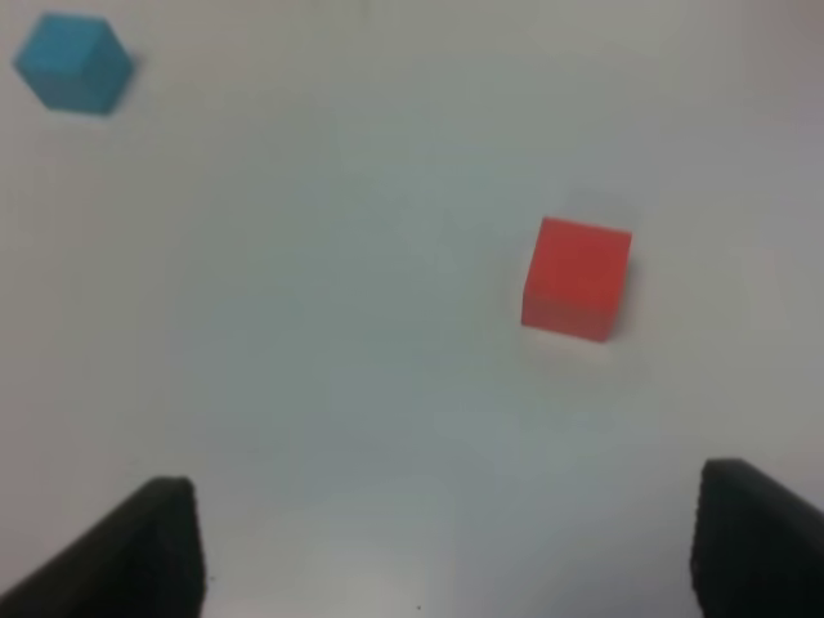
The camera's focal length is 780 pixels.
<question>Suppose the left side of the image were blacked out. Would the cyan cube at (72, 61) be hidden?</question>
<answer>yes</answer>
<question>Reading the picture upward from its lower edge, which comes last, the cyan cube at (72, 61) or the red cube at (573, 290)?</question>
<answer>the cyan cube</answer>
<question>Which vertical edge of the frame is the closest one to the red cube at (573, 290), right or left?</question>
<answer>right</answer>
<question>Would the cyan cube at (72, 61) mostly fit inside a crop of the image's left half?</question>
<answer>yes</answer>
